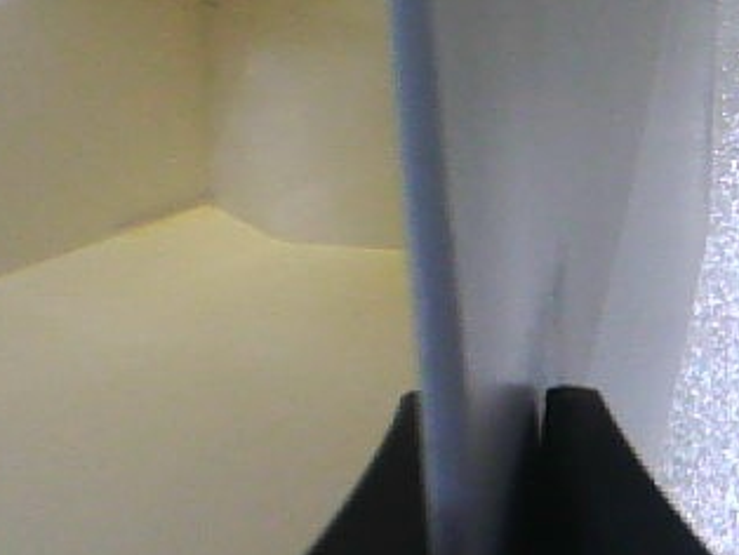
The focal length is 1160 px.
Input: What's the depth of point [330, 97] in this frame (centimetres)? Leave out the unit.
Output: 56.3
Input: What's the depth of point [36, 50] in this frame (centimetres)? Leave out the unit.
Output: 47.3
Input: What's the depth of point [516, 518] in this frame (centimetres)? Leave out the unit.
Output: 7.7
